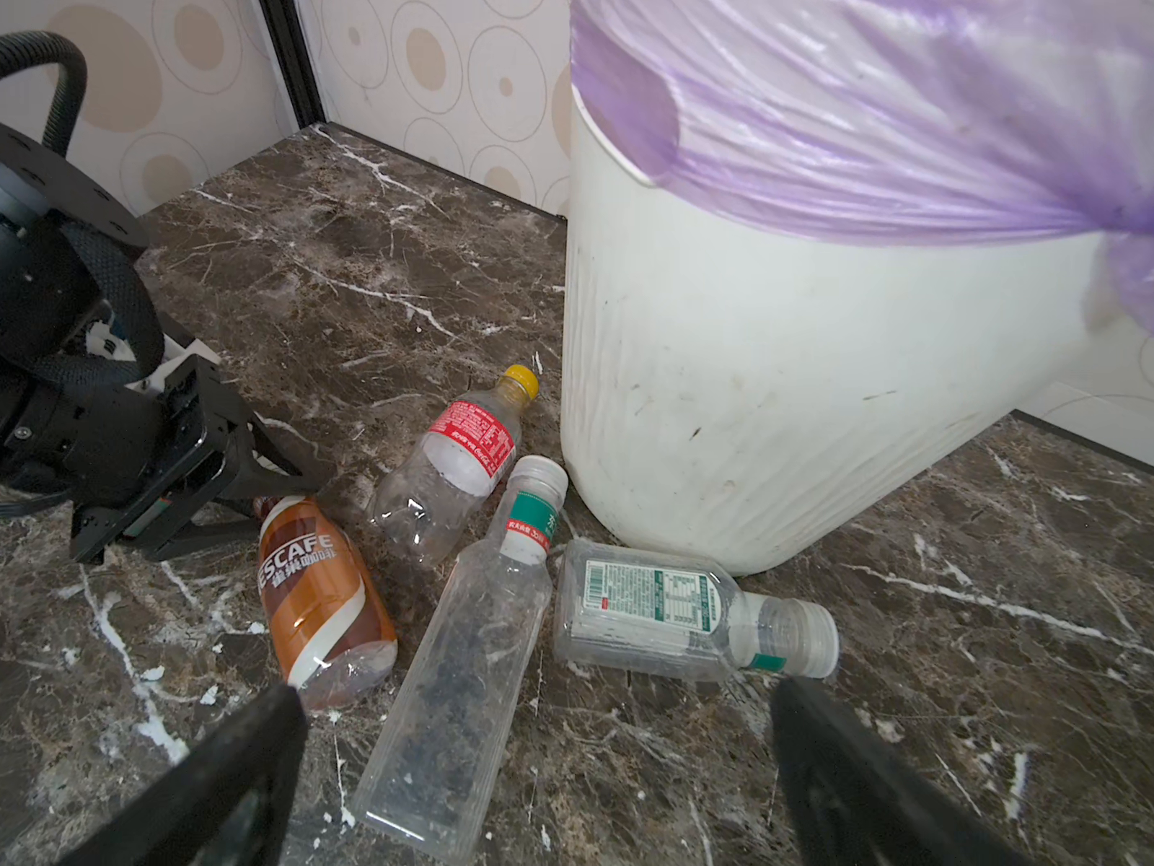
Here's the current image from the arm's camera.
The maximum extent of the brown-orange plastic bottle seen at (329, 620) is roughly 4.7 inches.
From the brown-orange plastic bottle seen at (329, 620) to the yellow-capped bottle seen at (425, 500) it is 3.1 inches.
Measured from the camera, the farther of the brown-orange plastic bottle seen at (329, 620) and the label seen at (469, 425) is the label.
